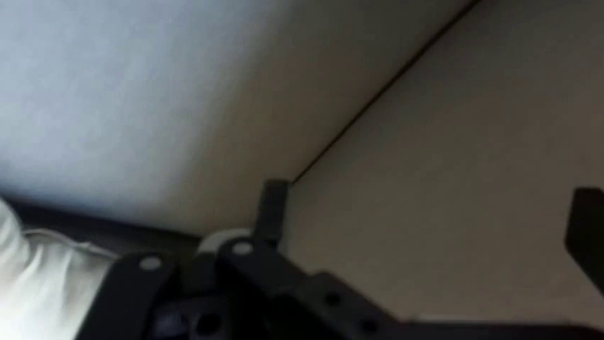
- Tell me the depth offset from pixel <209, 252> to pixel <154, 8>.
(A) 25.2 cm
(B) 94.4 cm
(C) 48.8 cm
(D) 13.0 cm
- A
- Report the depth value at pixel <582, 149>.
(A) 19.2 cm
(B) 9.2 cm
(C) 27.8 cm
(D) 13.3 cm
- C
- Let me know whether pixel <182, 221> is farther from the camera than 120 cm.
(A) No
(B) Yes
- A
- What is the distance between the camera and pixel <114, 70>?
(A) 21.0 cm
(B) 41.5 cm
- B
